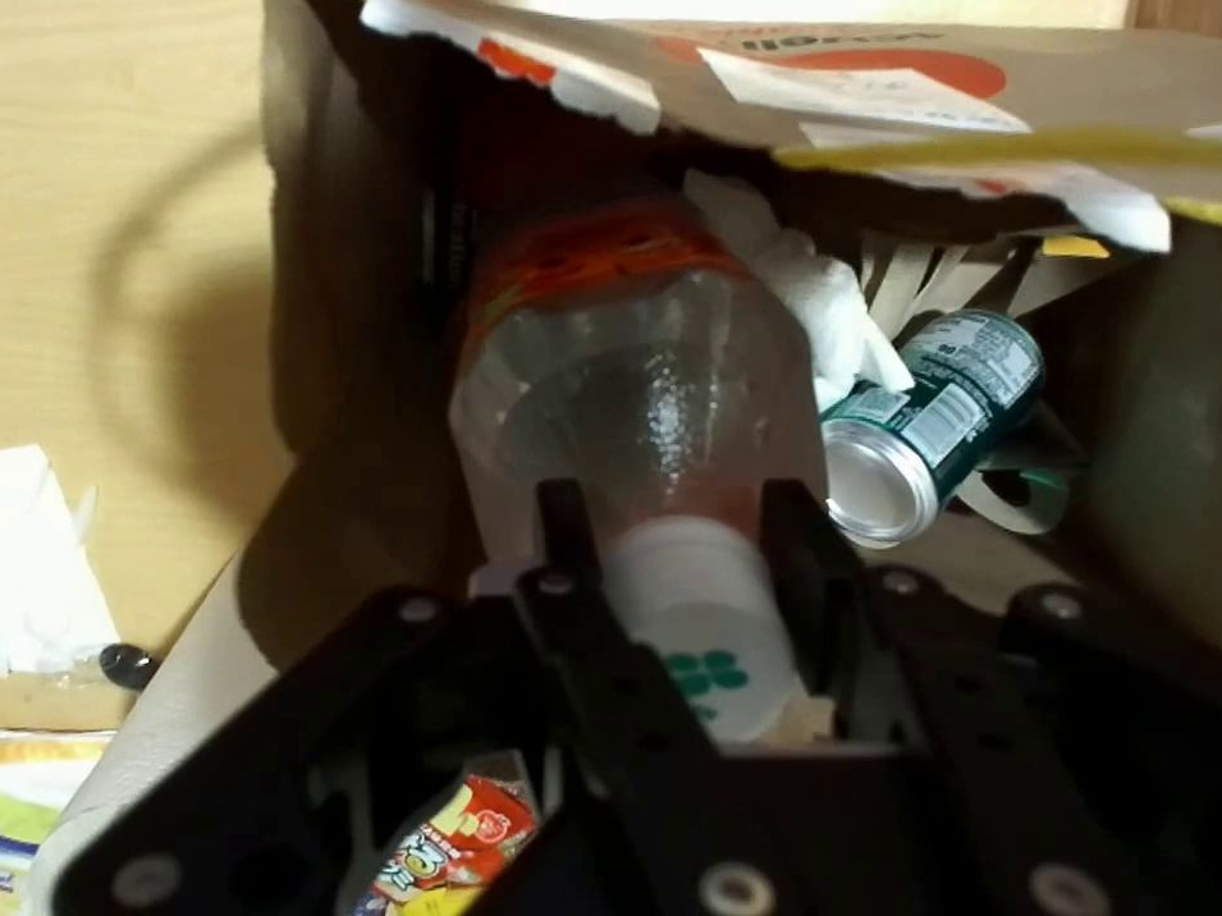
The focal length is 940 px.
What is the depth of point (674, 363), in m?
0.18
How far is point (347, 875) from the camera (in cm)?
9.4
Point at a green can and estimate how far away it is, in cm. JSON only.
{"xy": [910, 438], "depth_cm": 34.9}
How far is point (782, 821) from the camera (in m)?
0.09
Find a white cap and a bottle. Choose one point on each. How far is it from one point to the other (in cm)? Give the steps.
White cap: at (689, 578), depth: about 14.8 cm
Bottle: at (632, 389), depth: about 18.1 cm
Offset across the image: about 3.3 cm
Depth offset = 18.1 - 14.8 = 3.3 cm
Total distance = sqrt(offset across the image^2 + depth offset^2) = sqrt(3.3^2 + 3.3^2) = 4.7 cm
